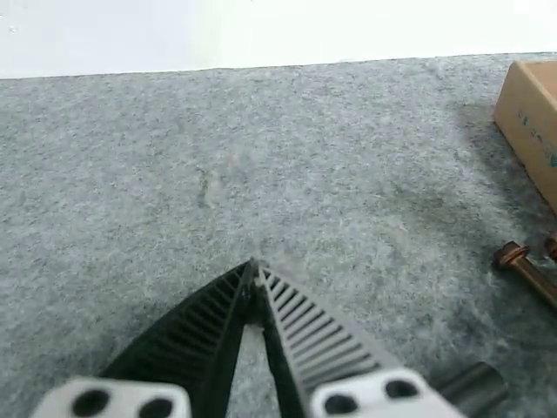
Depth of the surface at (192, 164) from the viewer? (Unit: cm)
33.2
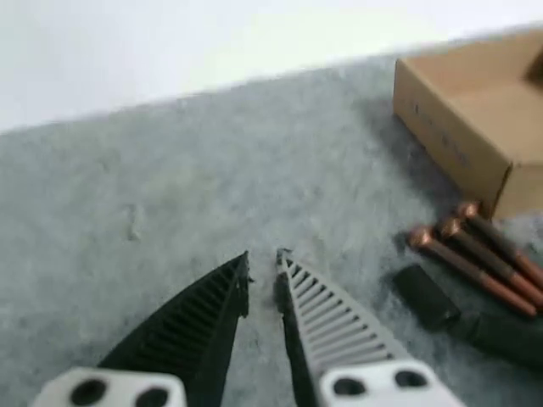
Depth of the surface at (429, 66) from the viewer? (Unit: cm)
33.4
